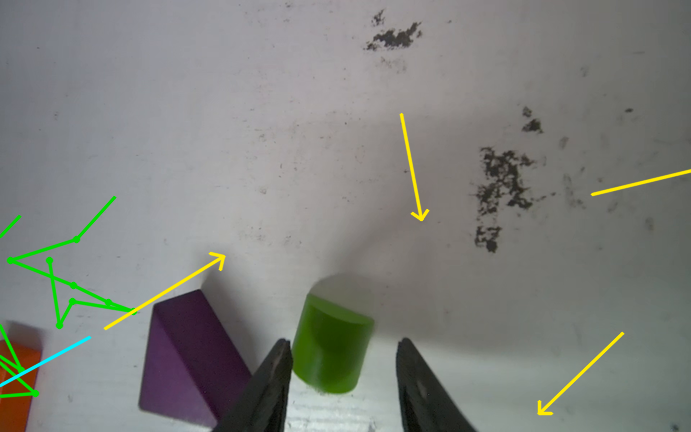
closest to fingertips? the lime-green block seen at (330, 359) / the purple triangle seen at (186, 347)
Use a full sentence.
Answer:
Between the lime-green block seen at (330, 359) and the purple triangle seen at (186, 347), my fingertips are closest to the lime-green block.
